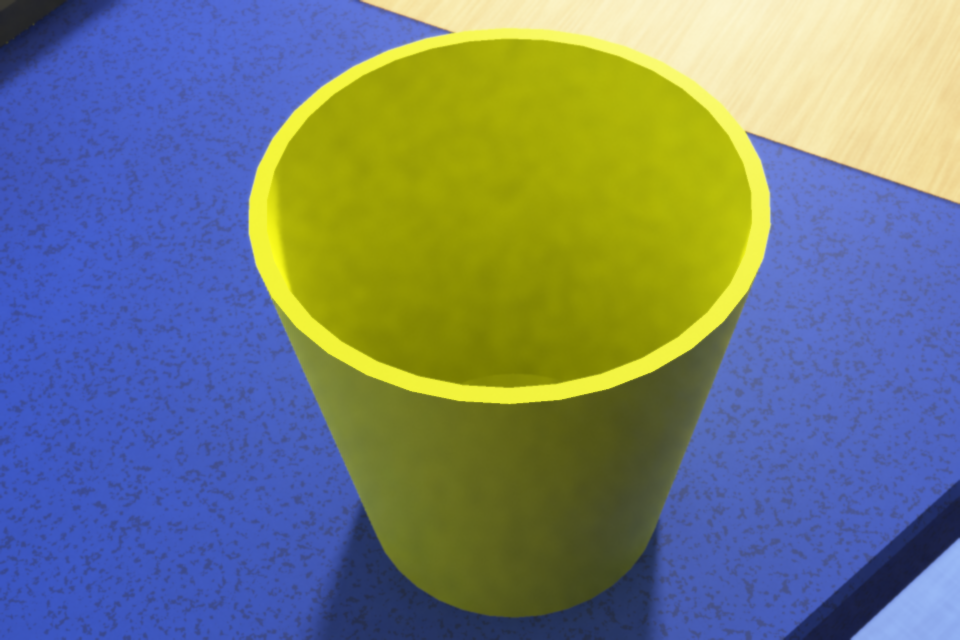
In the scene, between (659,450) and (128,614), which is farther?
(128,614)

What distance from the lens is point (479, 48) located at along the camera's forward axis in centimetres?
29.6

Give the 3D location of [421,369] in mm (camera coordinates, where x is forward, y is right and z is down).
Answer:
(340, -13, 11)

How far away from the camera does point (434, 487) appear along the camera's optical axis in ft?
0.89

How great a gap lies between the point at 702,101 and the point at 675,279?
0.04m

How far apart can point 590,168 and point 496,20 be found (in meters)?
0.14

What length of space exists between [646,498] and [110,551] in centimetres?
11.4

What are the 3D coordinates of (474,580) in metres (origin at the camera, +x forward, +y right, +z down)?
(0.302, -0.001, 0.050)

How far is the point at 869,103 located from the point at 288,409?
0.562 ft

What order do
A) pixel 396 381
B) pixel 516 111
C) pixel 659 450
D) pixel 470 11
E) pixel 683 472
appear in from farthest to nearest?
pixel 470 11 > pixel 683 472 > pixel 516 111 > pixel 659 450 > pixel 396 381

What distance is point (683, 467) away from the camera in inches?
13.32

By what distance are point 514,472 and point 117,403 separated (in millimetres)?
127

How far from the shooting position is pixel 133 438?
1.139ft

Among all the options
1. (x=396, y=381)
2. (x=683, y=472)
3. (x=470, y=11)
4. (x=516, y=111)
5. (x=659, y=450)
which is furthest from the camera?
(x=470, y=11)

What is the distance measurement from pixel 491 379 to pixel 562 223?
46mm

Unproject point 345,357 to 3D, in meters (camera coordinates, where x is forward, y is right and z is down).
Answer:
(0.247, -0.021, 0.006)

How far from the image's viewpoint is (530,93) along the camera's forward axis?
30.2 cm

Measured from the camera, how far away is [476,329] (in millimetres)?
341

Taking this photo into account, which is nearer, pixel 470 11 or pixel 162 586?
pixel 162 586

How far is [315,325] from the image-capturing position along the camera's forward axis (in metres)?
0.25

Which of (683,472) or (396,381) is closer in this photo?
(396,381)

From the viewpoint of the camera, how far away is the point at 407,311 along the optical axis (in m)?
0.33

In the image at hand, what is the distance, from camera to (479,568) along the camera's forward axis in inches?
11.67
